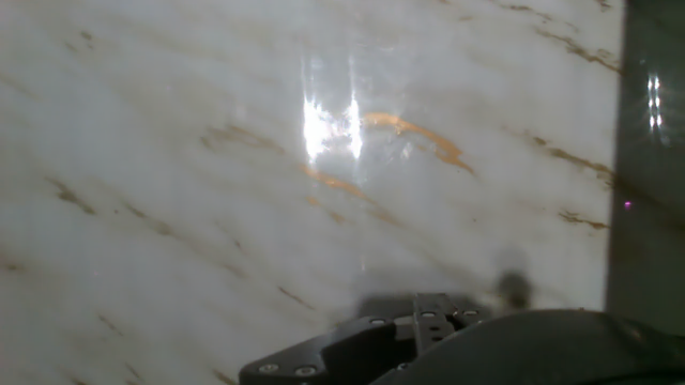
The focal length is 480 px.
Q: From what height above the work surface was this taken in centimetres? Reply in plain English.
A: It's 43.0 cm up.
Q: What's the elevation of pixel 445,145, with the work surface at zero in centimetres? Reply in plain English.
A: Its height is 0.0 cm.
